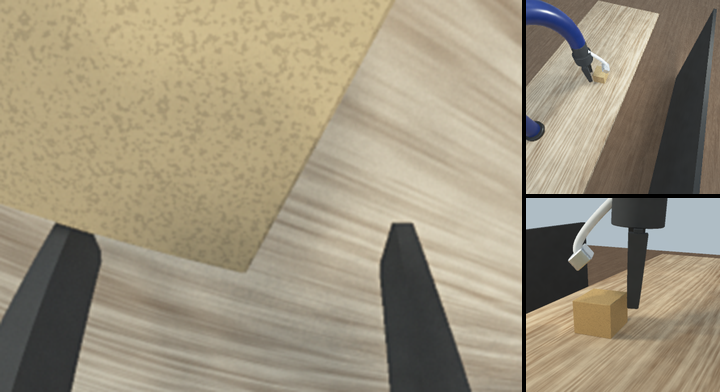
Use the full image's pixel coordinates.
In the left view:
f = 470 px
From where the camera sits, does the box at (122, 31) lie nearer than the point at (364, 277)? (yes/no) Answer: yes
From the camera's point of view, which is nearer: the point at (490, 335) or the point at (430, 74)? Answer: That would be the point at (430, 74).
What's the distance from my viewpoint to the point at (507, 141)? Round it. Answer: 5 inches.
Tell me the distance from the camera to the point at (230, 328). Round it. Answer: The depth is 8 inches.
Any idea how far the point at (507, 141) is from the box at (122, 31)? Round it. Answer: It's about 5 inches.
What's the depth of the point at (399, 14) in this frame? Round it. Answer: Roughly 4 inches from the viewpoint.
